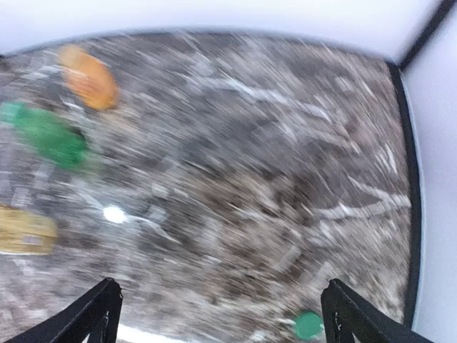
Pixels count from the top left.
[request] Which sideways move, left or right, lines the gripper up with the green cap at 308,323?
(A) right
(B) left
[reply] (A)
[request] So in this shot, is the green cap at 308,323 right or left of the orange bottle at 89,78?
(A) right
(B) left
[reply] (A)
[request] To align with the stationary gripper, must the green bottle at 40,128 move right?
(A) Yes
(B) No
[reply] (A)
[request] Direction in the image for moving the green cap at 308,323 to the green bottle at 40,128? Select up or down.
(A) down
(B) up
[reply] (B)
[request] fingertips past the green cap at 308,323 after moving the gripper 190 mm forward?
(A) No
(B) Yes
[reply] (B)
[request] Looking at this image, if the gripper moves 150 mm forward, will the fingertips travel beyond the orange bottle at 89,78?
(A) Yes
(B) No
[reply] (B)
